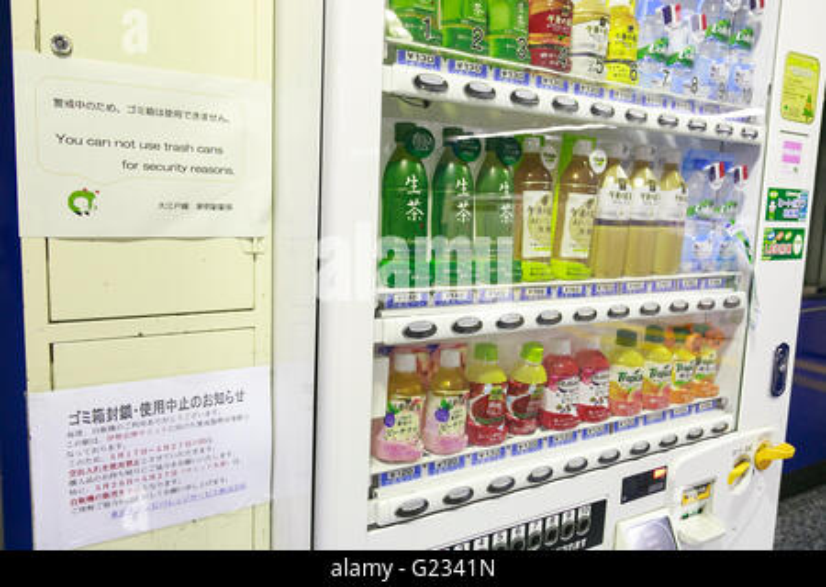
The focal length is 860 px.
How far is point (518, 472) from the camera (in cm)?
118.1
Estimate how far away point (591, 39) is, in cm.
125.3
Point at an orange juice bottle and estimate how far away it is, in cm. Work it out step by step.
Position in the image: (683, 367)
Edges: (681, 402), (683, 327)
Size in the image = √((683 − 681)² + (402 − 327)²) = 75 px
Actual size ≈ 12.9 cm
Depth = focal length × actual size ÷ size in the image = 860 × 12.9 ÷ 75 = 147.9 cm
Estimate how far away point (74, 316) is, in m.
1.087
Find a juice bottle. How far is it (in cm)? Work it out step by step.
Position in the image: (406, 208)
Edges: (402, 287), (410, 123)
Size in the image = √((410 − 402)² + (287 − 123)²) = 164 px
Actual size ≈ 22.1 cm
Depth = focal length × actual size ÷ size in the image = 860 × 22.1 ÷ 164 = 115.9 cm
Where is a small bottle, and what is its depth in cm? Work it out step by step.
Position in the image: (446, 406)
Edges: (443, 454), (452, 349)
Size in the image = √((452 − 443)² + (454 − 349)²) = 105 px
Actual size ≈ 14.5 cm
Depth = focal length × actual size ÷ size in the image = 860 × 14.5 ÷ 105 = 118.8 cm
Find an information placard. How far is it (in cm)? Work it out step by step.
Position in the image: (140, 151)
Edges: (17, 134), (270, 167)
Size in the image = √((270 − 17)² + (167 − 134)²) = 255 px
Actual size ≈ 32.8 cm
Depth = focal length × actual size ÷ size in the image = 860 × 32.8 ÷ 255 = 110.6 cm
